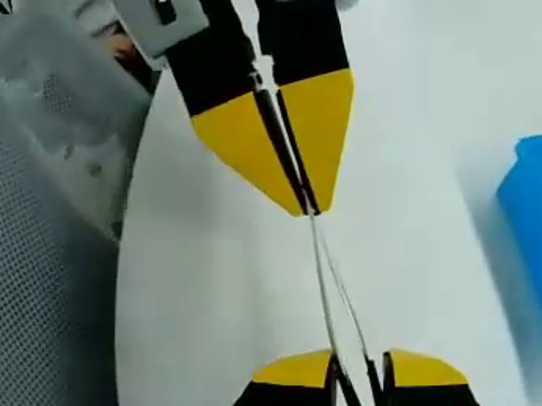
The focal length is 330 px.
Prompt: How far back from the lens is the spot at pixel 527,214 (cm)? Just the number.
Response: 15.8

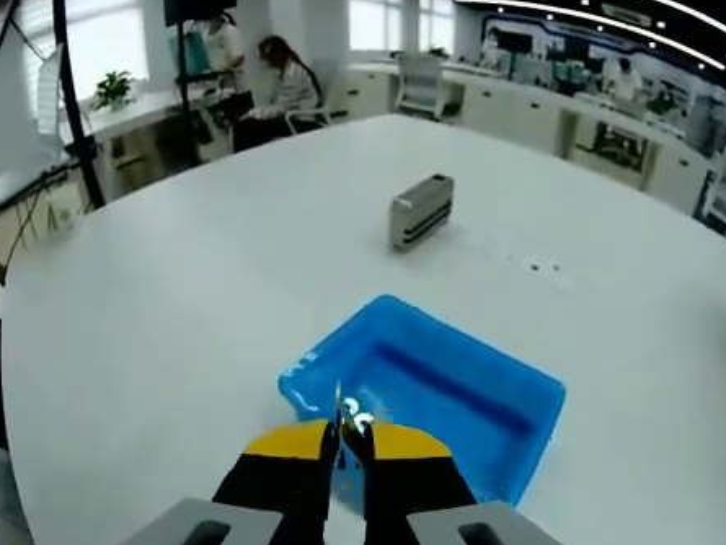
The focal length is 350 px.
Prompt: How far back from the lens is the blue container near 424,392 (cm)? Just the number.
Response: 26.6

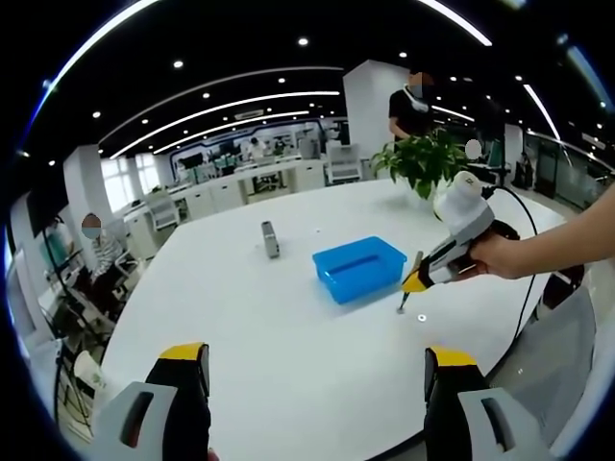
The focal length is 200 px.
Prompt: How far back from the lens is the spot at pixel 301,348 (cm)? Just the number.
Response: 29.5

